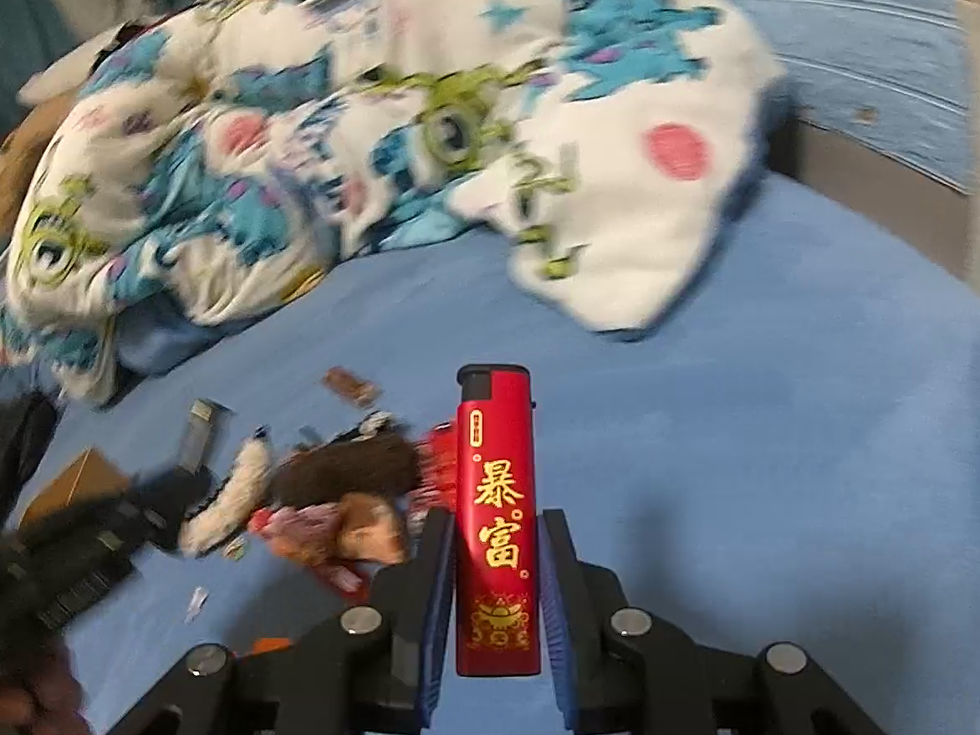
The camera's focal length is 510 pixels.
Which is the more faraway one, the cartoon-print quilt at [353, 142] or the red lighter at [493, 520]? The cartoon-print quilt
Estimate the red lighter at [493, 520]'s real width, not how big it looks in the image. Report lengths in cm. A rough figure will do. 2 centimeters
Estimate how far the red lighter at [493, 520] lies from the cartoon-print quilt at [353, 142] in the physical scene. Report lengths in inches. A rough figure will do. 26 inches
